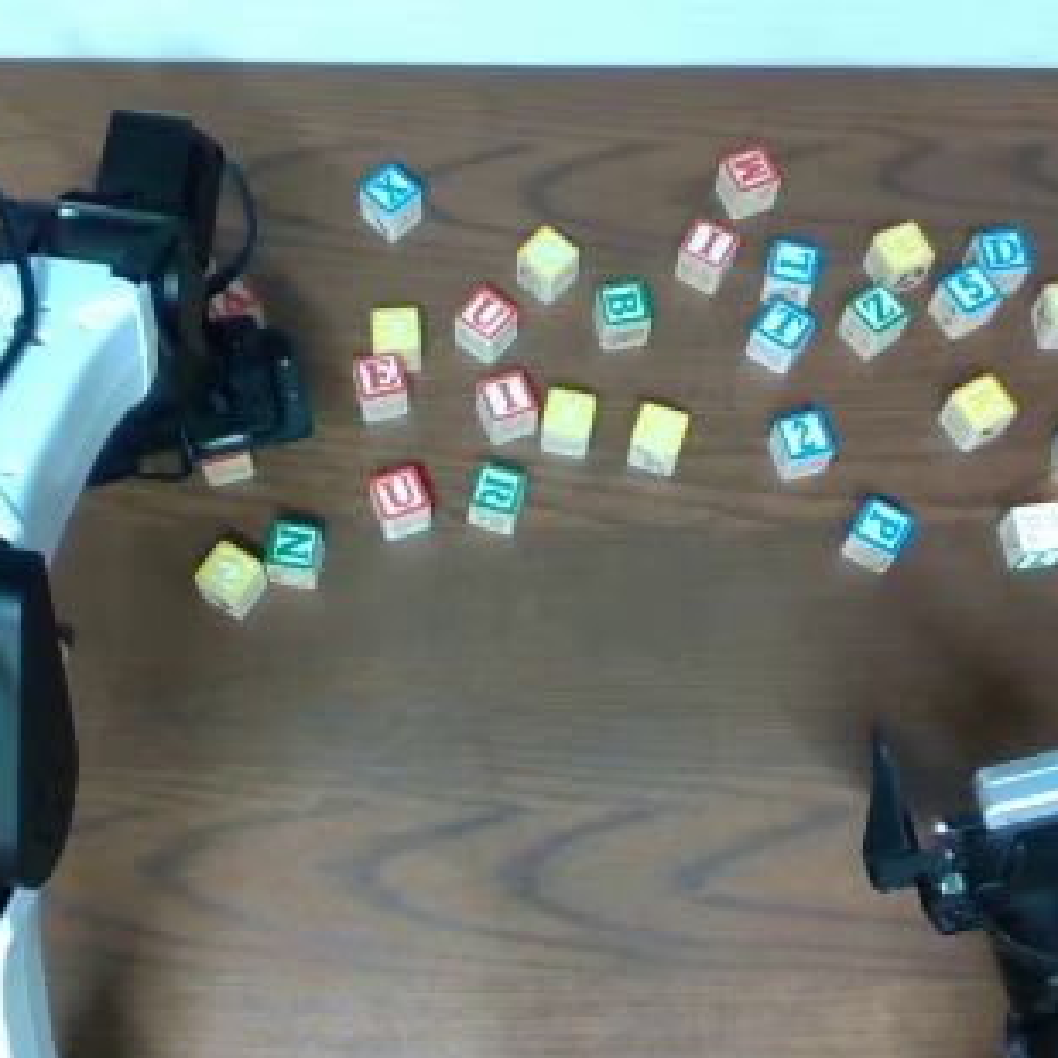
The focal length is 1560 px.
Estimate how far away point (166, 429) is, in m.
0.815
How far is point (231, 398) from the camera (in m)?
0.836
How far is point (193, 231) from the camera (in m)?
0.750
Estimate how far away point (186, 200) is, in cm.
74.8
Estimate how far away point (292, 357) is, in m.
0.861
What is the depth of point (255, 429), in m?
0.833
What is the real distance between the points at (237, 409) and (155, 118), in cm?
16.2
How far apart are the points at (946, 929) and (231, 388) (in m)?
0.456
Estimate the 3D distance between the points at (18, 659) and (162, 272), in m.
0.231
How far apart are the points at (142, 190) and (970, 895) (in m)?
0.497
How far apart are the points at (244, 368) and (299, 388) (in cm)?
3.4
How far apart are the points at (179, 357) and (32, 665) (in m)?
0.268
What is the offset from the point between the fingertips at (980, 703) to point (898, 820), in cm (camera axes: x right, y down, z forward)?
-4.9, 5.3, -3.2
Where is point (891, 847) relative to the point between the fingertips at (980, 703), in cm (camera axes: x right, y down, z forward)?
-5.5, 6.4, -4.0
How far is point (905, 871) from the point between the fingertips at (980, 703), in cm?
9.9
